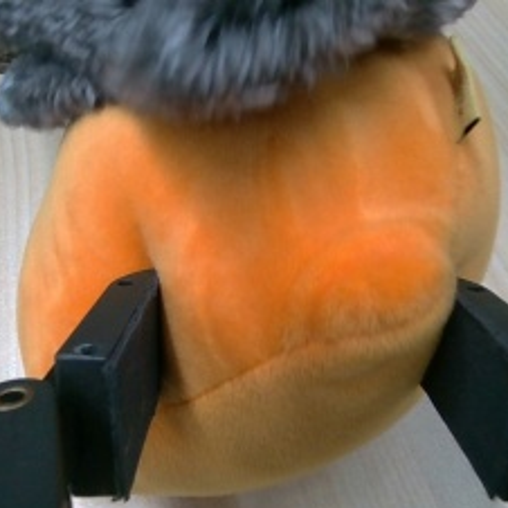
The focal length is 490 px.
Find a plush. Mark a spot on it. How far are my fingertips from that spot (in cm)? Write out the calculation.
Where the fingertips would meet: at (283, 298), depth ~ 11.2 cm
Plush: at (275, 174), depth ~ 7.9 cm
Forward = object depth - fingertip depth = 7.9 - 11.2 = -3.3 cm
Right of the fingertips ~ -0.4 cm
Down from the fingertips ~ -2.2 cm
Distance = sqrt(forward**2 + right**2 + down**2) = sqrt((-3.3)**2 + (-0.4)**2 + (-2.2)**2) = 4.0 cm
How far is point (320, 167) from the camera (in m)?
0.078
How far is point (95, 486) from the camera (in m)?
0.070
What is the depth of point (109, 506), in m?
0.143
